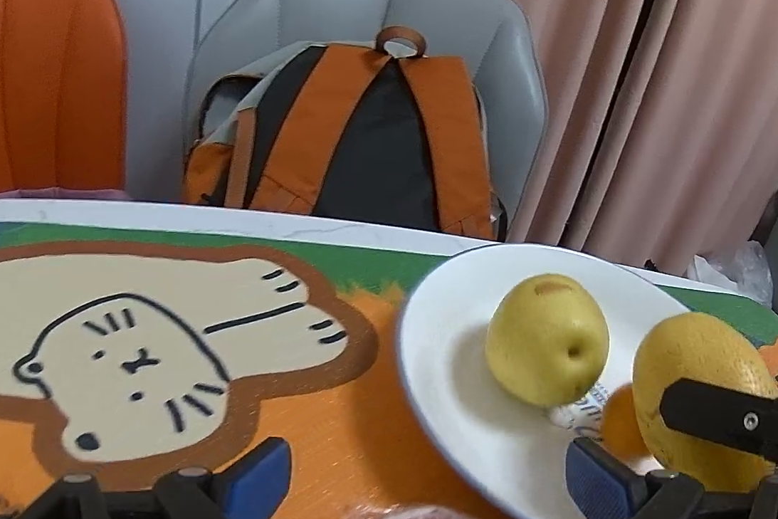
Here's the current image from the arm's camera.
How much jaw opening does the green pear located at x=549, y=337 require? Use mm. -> Probably around 60 millimeters.
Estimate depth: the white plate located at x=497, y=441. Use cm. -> It's roughly 24.3 centimeters from the lens.
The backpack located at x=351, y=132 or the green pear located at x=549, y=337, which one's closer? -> The green pear is in front.
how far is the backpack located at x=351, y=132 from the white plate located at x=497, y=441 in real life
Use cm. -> Best guess: 42.5 centimeters.
